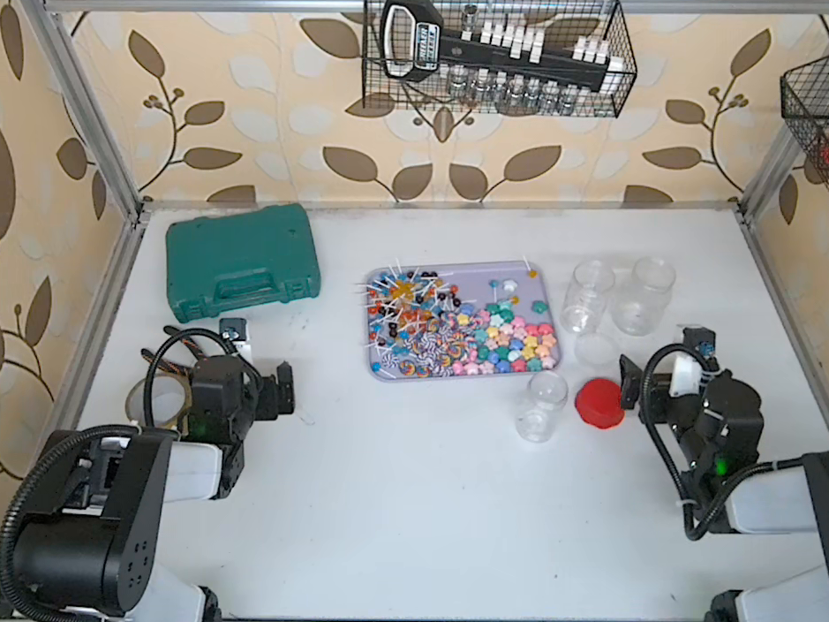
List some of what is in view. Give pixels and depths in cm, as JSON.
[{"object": "clear plastic jar lid", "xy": [593, 351], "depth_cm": 104.0}, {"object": "black socket set rack", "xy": [414, 41], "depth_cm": 87.3}]
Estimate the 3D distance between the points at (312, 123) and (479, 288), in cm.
40.5
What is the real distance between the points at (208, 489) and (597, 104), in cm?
69.2
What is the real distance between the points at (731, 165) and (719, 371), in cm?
55.9
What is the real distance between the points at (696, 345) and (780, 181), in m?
0.578
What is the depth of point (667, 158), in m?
1.180
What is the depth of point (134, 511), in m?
0.469
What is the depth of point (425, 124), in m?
1.122
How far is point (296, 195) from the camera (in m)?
1.252
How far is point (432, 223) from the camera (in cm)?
124.5
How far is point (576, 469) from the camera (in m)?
0.939
